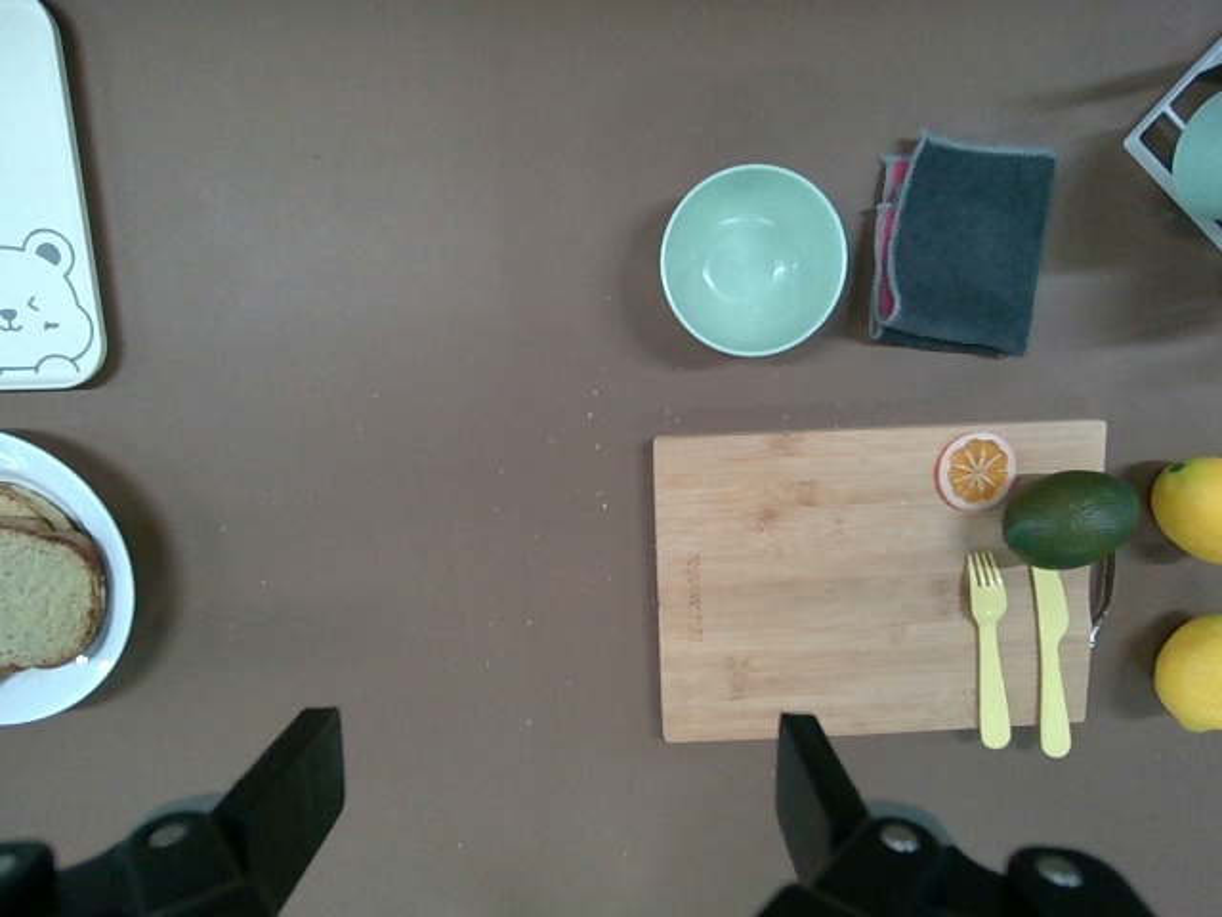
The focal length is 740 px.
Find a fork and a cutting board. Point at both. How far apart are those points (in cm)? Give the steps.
Fork: pixel (986, 583), depth ≈ 53.7 cm
Cutting board: pixel (812, 549), depth ≈ 54.2 cm
Gap across the image ≈ 12.9 cm
Depth gap = 54.2 − 53.7 = 0.5 cm
Distance = √(gap across the image² + depth gap²) = √(12.9² + 0.5²) = 12.9 cm
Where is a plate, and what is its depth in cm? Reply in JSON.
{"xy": [41, 692], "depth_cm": 54.6}
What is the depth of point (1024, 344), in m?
0.51
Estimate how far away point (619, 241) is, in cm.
51.7
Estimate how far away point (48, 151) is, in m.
0.50
